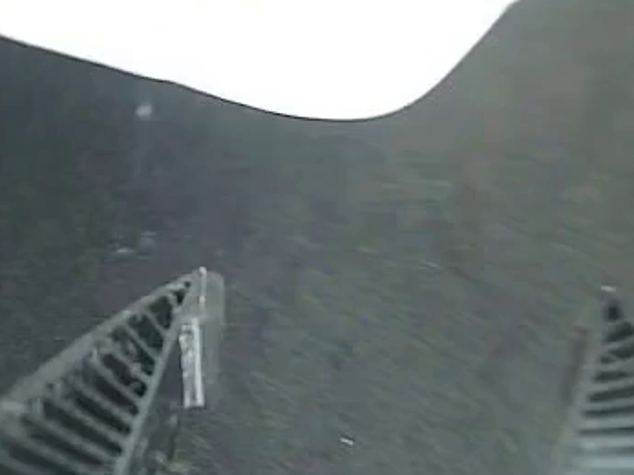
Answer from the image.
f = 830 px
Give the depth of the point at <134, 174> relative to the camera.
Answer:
Around 7.4 inches.
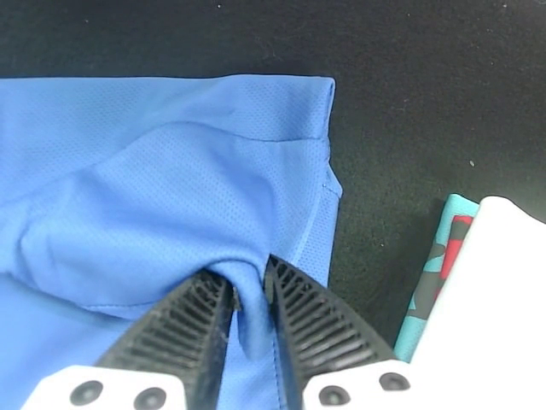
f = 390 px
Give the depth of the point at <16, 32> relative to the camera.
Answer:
Around 6.9 inches.
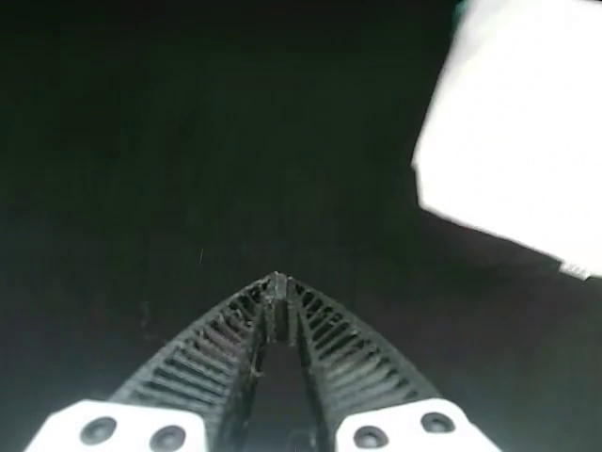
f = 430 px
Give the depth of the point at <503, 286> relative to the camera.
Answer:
Around 11.6 inches.
